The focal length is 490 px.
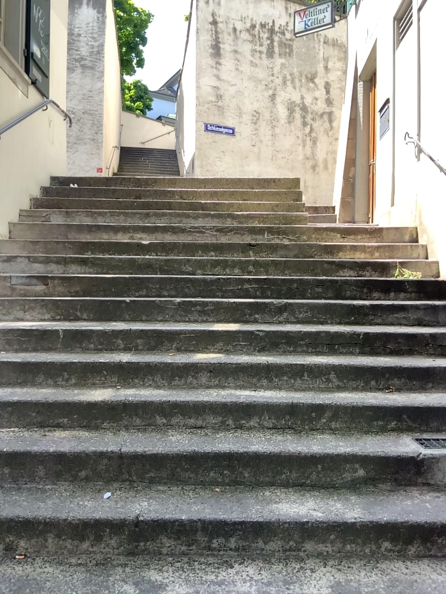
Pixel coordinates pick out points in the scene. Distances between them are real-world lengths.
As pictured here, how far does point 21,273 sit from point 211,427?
2.35 m

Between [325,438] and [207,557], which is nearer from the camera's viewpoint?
[207,557]

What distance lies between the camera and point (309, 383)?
9.22ft

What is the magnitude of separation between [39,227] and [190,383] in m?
2.78

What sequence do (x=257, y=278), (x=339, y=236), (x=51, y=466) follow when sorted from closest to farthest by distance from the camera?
(x=51, y=466) → (x=257, y=278) → (x=339, y=236)

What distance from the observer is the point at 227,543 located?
6.61ft

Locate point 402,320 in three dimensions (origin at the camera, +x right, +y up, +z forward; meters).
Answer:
(1.23, -0.17, 3.41)

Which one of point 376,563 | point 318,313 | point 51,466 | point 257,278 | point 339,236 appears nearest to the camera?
point 376,563

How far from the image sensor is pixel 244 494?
2164 millimetres

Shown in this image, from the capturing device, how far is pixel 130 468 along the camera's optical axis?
2322 mm

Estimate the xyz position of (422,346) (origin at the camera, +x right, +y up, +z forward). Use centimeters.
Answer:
(127, -32, 316)

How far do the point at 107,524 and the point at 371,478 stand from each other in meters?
1.19

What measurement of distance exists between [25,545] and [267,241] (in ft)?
10.5

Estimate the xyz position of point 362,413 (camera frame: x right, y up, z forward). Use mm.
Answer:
(735, -626, 2625)

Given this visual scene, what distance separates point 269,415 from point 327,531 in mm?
686

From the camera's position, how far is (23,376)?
2.89m

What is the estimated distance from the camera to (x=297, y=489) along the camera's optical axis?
2203mm

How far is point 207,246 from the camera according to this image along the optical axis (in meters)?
4.50

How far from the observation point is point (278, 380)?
2.83m

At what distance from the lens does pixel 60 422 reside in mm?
2545

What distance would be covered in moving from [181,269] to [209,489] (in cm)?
226
